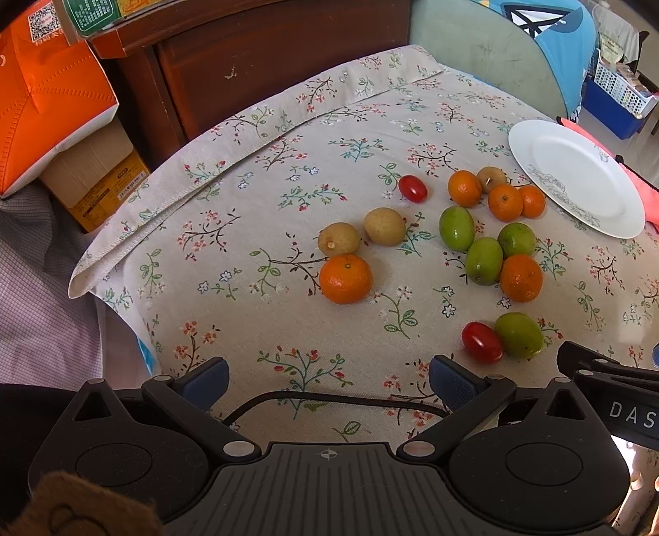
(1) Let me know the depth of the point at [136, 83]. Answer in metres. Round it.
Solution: 0.23 m, roughly.
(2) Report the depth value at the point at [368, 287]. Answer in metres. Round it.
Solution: The camera is 0.20 m from the point at [368, 287].
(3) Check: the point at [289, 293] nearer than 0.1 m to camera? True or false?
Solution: False.
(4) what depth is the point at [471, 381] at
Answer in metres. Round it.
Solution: The camera is 0.10 m from the point at [471, 381].
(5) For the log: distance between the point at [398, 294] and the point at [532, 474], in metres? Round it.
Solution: roughly 0.17 m
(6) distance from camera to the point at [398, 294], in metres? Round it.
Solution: It's 0.21 m away.
